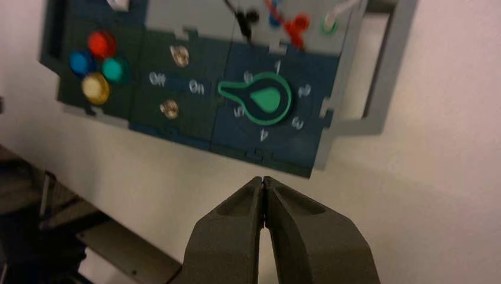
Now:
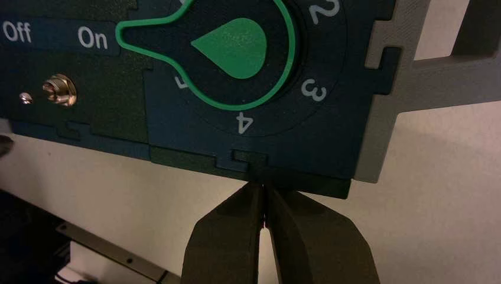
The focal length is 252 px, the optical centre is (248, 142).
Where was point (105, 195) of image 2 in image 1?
[145, 192]
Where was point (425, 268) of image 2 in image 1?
[374, 257]
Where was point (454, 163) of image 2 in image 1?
[385, 177]
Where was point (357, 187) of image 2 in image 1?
[327, 191]
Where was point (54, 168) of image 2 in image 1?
[111, 168]
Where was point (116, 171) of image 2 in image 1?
[159, 173]
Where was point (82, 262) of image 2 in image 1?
[90, 271]
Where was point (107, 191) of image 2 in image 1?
[148, 188]
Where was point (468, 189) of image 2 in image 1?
[395, 195]
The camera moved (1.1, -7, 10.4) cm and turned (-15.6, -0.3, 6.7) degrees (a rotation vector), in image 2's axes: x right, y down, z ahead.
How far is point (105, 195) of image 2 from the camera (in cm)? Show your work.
In image 1: (145, 192)
Lens distortion: small
Without the rotation = (145, 192) rotated by (15.6, 0.3, -6.7) degrees = (151, 134)
Shift in y = 134 - 195 = -61 px
Pixels from centre = 134 - 142 = -8 px
Depth = (focal length * move down - pixels from centre * move ahead) / shift = (252 * (-7) - (-8) * 10.4) / (-61) = (-1764 - (-83.2)) / (-61) = -1680.8 / (-61) = 27.6 cm
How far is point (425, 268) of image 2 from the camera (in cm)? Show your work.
In image 1: (374, 257)
Lens distortion: small
Without the rotation = (374, 257) rotated by (15.6, 0.3, -6.7) degrees = (374, 168)
Shift in y = 168 - 268 = -100 px
Pixels from centre = 168 - 142 = 26 px
Depth = (focal length * move down - pixels from centre * move ahead) / shift = (252 * (-7) - 26 * 10.4) / (-100) = (-1764 - 270.4) / (-100) = -2034.4 / (-100) = 20.3 cm
